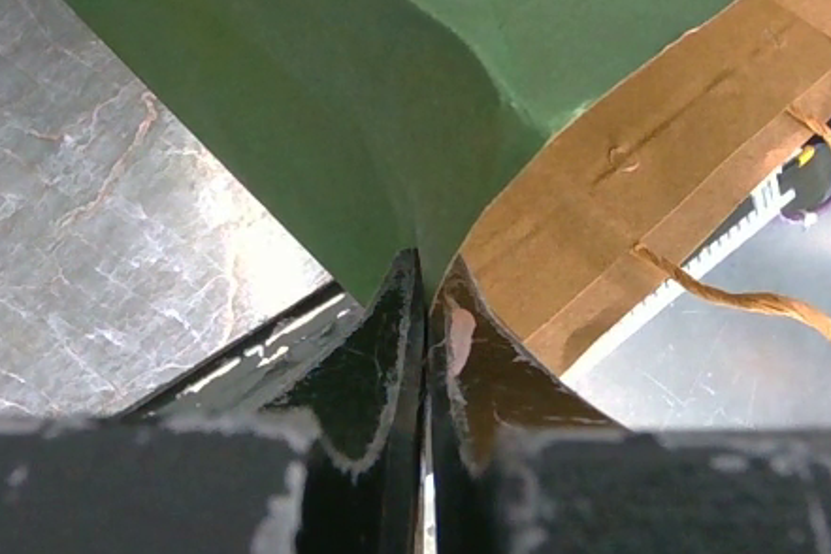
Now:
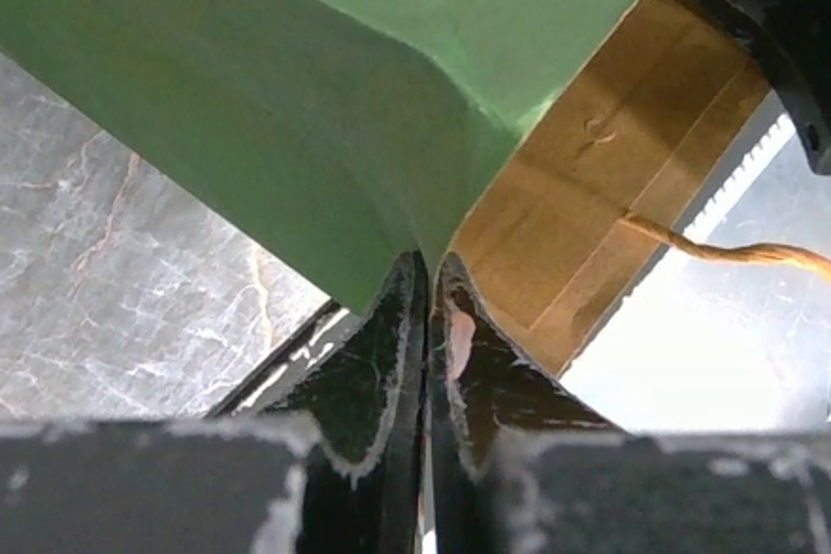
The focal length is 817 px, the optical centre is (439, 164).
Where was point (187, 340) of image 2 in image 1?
[151, 315]
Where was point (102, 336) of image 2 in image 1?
[70, 295]
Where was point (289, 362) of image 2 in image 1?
[242, 357]
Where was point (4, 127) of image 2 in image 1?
[25, 71]
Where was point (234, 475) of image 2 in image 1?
on the gripper
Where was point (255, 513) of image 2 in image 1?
on the gripper
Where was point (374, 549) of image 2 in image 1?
on the gripper
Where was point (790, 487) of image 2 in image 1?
on the gripper
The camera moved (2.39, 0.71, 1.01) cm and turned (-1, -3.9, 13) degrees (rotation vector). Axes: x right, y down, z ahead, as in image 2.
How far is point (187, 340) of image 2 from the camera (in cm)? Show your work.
Match in image 1: (151, 315)
Lens distortion: small
Without the rotation = (151, 315) rotated by (1, 3.9, -13) degrees = (251, 351)
Disparity in x = 251 − 187 = 64 px
Pixels from centre = 251 − 439 = -188 px
Depth = (focal length × move right − pixels from centre × move ahead) / disparity = (817 × 2.39 − (-188) × 1.01) / 64 = (1952.63 − (-189.88)) / 64 = 2142.51 / 64 = 33.5 cm
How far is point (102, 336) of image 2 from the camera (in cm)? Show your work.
Match in image 1: (70, 295)
Lens distortion: small
Without the rotation = (70, 295) rotated by (1, 3.9, -13) degrees = (171, 348)
Disparity in x = 171 − 102 = 69 px
Pixels from centre = 171 − 439 = -268 px
Depth = (focal length × move right − pixels from centre × move ahead) / disparity = (817 × 2.39 − (-268) × 1.01) / 69 = (1952.63 − (-270.68)) / 69 = 2223.31 / 69 = 32.2 cm
